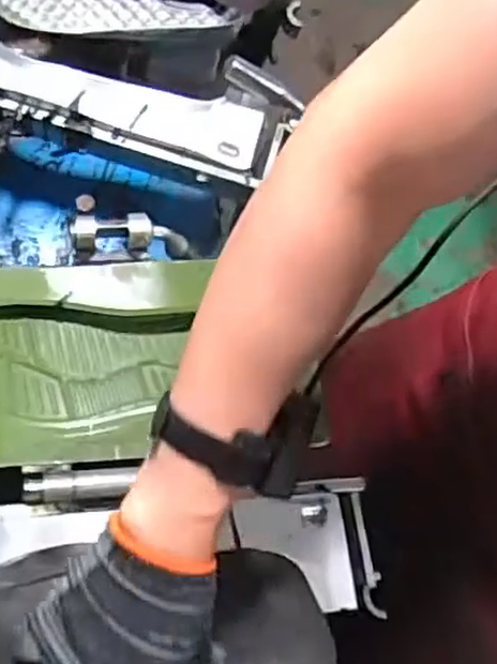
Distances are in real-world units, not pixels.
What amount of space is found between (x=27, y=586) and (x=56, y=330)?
21.5 centimetres

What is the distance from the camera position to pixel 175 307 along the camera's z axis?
641 millimetres

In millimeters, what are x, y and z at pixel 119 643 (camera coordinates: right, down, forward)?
(-84, 191, 466)

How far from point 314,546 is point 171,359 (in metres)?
0.19

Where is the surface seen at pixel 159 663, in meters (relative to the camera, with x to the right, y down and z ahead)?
(-0.059, 0.201, 0.466)

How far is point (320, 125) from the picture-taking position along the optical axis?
1.181 feet

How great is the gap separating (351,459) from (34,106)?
43.3 centimetres

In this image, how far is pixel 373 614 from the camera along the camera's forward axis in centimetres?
67.0

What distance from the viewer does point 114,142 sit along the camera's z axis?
0.68 m

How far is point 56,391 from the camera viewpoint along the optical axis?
0.63 metres

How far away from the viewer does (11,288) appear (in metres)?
0.61

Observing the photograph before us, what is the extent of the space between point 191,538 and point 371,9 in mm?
1816

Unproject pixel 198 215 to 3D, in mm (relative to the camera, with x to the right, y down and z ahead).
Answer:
(-61, -140, 836)

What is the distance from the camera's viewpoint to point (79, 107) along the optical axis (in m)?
0.66

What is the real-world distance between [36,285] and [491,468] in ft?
1.27

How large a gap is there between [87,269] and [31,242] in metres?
0.20

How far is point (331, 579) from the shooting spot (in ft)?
2.02

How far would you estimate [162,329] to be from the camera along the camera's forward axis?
0.67 metres
